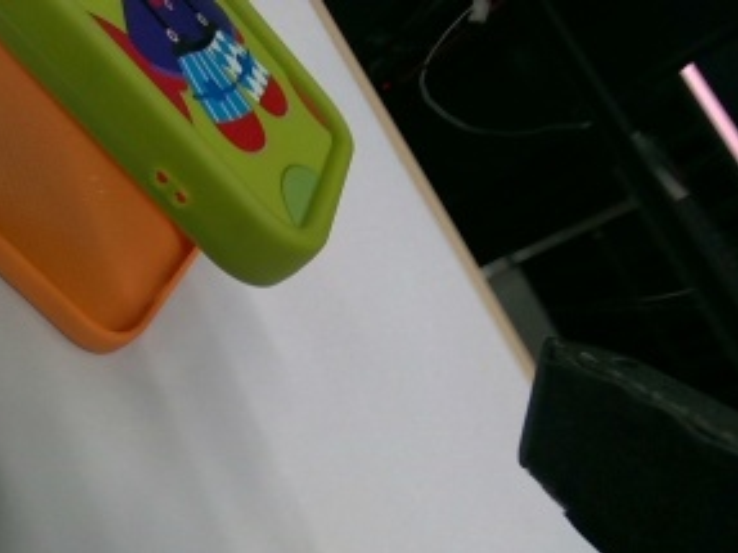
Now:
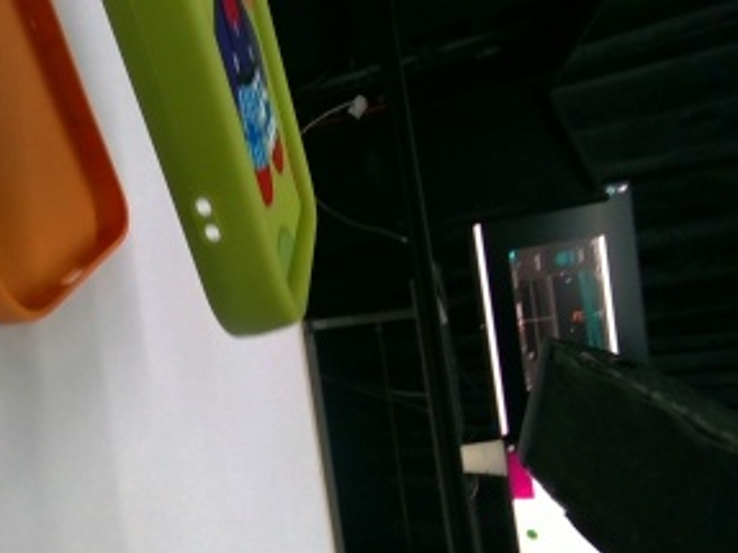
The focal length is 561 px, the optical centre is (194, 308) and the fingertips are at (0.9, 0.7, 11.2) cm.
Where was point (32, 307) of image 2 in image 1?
[125, 329]
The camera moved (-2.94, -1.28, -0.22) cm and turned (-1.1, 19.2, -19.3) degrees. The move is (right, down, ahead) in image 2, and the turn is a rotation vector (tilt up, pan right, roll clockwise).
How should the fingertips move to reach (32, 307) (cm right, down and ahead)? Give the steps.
Same point in image 1: (125, 329)
Lens distortion: small
With the camera's turn undone = (125, 329) rotated by (1.1, -19.2, 19.3) degrees = (-80, 260)
Parallax in x = -80 - 32 = -112 px
Pixels from centre = -80 - 194 = -274 px
Depth = (focal length * move right - pixels from centre * move ahead) / parallax = (561 * (-2.94) - (-274) * (-0.22)) / (-112) = (-1649.34 - 60.28) / (-112) = -1709.62 / (-112) = 15.3 cm
Right of the camera = (x - centre x) * depth / focal length = (32 - 194) * 15.3 / 561 = -4.4 cm
Down from the camera = (y - centre y) * depth / focal length = (307 - 308) * 15.3 / 561 = 0.0 cm
From the fingertips = (right, down, depth) - fingertips = (-4.4, 0.0, 15.3) - (0.9, 0.7, 11.2) = (-5.3, -0.7, 4.1) cm
Between the fingers? no
